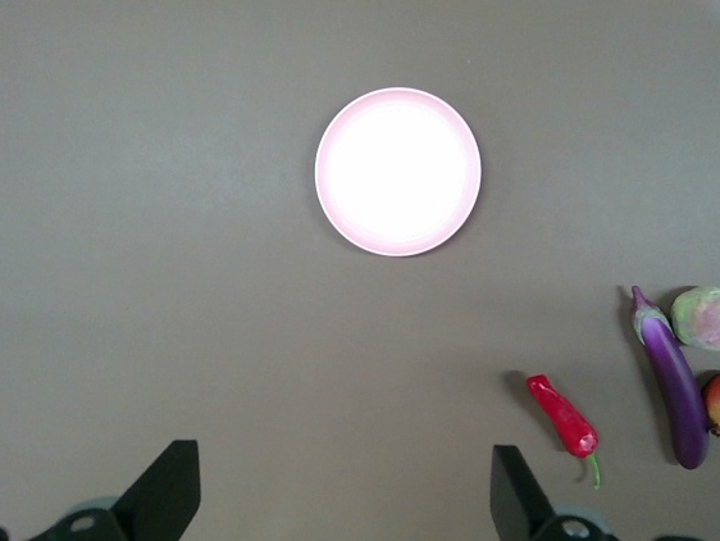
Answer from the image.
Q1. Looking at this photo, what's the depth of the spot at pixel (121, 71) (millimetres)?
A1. Roughly 631 mm from the viewpoint.

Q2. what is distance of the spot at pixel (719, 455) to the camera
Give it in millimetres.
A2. It's roughly 623 mm from the lens.

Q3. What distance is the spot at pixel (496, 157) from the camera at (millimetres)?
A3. 610 mm.

